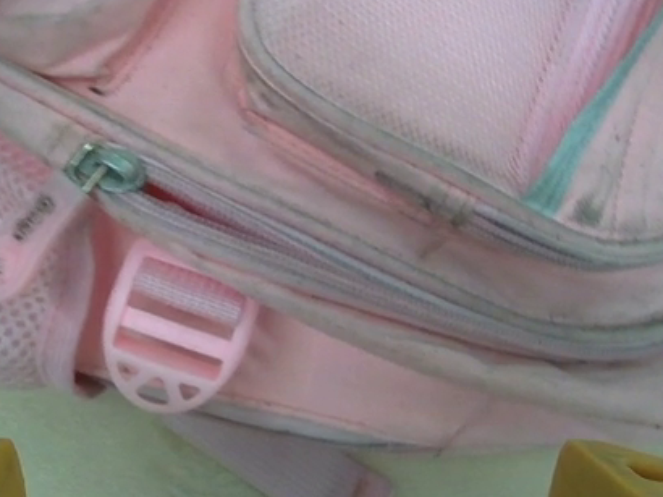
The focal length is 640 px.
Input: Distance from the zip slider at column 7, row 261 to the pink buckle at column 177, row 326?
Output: 4.3 centimetres
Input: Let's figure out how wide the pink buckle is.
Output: 3.2 centimetres
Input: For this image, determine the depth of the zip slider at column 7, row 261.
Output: 14.8 centimetres
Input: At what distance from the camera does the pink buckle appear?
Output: 14.5 centimetres
